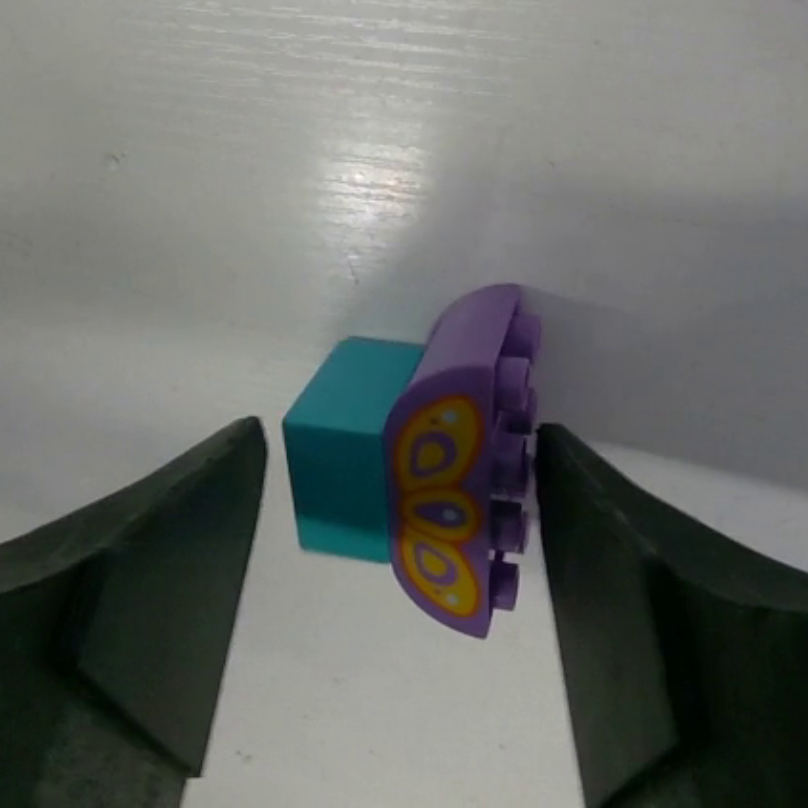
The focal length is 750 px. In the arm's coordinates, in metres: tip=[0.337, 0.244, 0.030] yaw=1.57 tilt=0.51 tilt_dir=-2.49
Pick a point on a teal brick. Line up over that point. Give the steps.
Teal brick: pixel (335, 421)
Going straight down, the gripper lands at: (397, 438)
Error right in the picture ~ -0.005 m
Error up in the picture ~ 0.014 m
Picture right, in the arm's axes = (cos(yaw), sin(yaw)) = (cos(1.57), sin(1.57)) = (0.001, 1.000)
Picture up, in the arm's axes = (-sin(yaw), cos(yaw)) = (-1.000, 0.001)
Move = error right * picture right + error up * picture up = -0.005 * (0.001, 1.000) + 0.014 * (-1.000, 0.001) = (-0.014, -0.005) m
Target = tip + move = (0.337, 0.244) + (-0.014, -0.005) = (0.323, 0.239) m
Length of the move = sqrt((-0.014)**2 + (-0.005)**2) = 0.015 m
Lined up before the move (within 0.02 m)? 0.015 < 0.02, so yes
